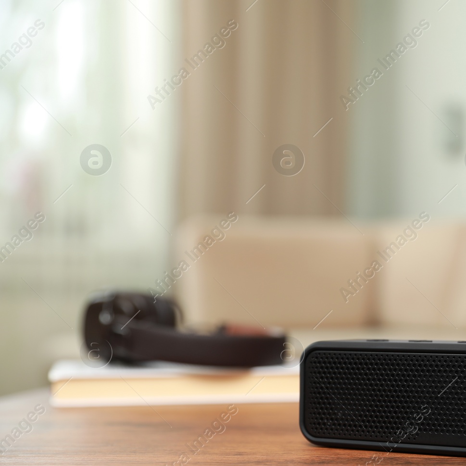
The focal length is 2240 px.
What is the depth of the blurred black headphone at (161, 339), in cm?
140.5
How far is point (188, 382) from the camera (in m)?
1.386
